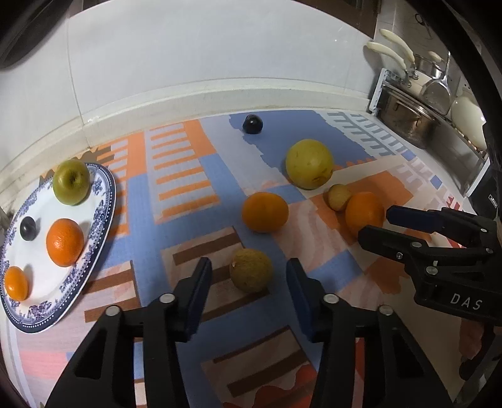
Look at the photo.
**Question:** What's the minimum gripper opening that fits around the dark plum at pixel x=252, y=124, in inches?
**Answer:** Around 1.1 inches

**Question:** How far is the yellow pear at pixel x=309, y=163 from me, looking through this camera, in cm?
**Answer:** Around 16.3 centimeters

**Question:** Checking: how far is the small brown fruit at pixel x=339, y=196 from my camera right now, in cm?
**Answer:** Around 16.4 centimeters

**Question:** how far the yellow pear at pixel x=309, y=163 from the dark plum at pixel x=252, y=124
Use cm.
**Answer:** Around 12.3 centimeters

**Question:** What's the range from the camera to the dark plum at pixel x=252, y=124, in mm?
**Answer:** Around 246 millimeters

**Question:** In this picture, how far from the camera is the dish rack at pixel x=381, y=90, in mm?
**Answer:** Around 383 millimeters

